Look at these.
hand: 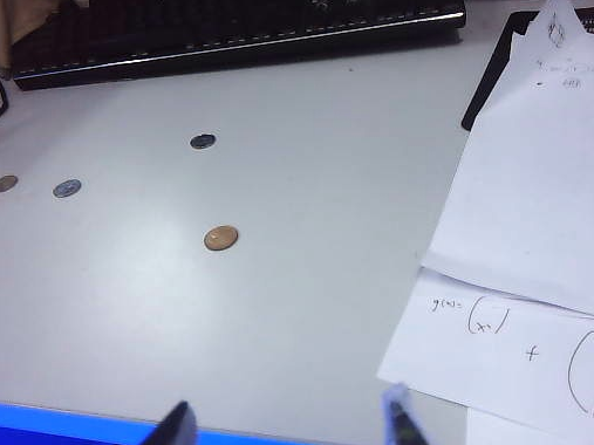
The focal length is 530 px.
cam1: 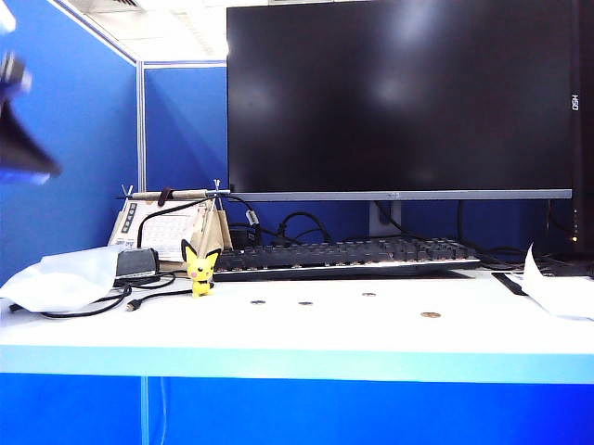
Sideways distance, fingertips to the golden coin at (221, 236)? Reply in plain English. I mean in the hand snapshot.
Compared with the fingertips, the golden coin at (221, 236) sits off to the side by 0.066 metres to the left.
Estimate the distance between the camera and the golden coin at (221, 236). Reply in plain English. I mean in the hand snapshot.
The camera sees the golden coin at (221, 236) at a depth of 0.317 metres.
